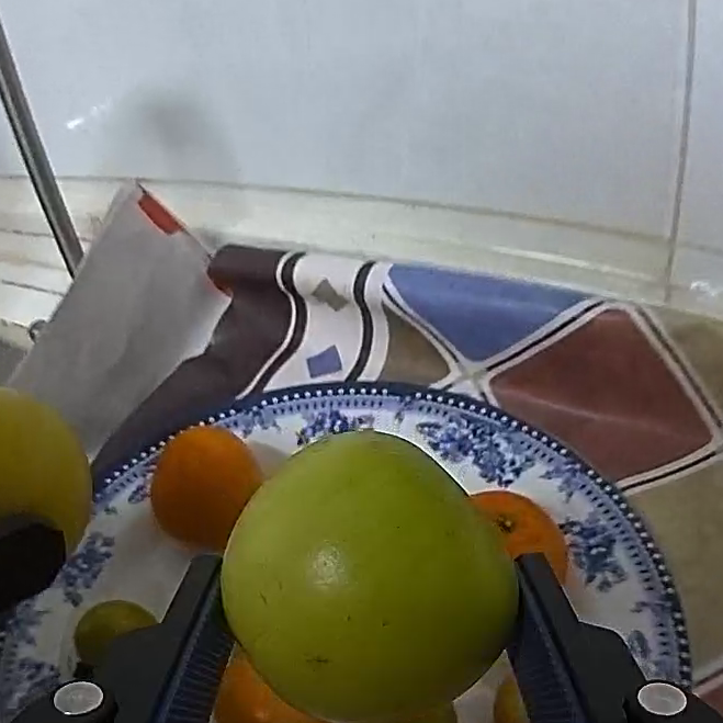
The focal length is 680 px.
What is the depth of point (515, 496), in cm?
19.1
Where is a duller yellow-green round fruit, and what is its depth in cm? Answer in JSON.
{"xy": [368, 584], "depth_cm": 8.8}
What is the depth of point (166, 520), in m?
0.216
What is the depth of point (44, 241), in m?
0.406
